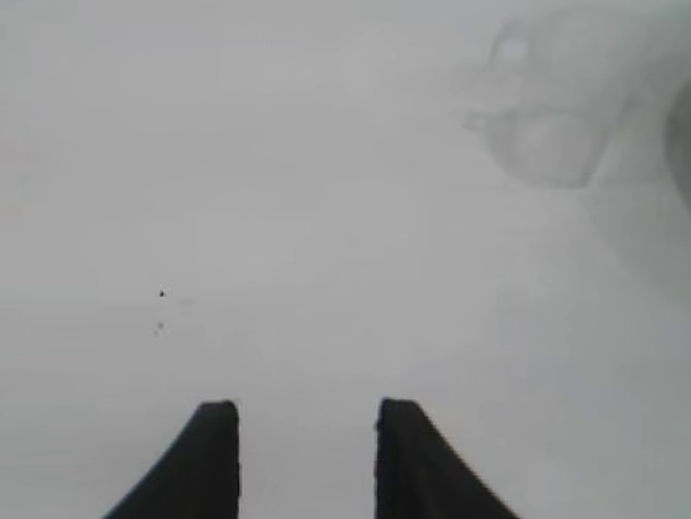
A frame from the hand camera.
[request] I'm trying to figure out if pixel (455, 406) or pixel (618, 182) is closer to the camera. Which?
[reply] pixel (455, 406)
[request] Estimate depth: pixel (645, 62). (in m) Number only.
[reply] 0.526
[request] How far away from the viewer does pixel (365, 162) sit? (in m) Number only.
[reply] 0.474
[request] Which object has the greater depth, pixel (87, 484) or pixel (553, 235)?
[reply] pixel (553, 235)
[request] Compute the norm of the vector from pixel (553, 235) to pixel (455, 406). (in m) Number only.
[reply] 0.119
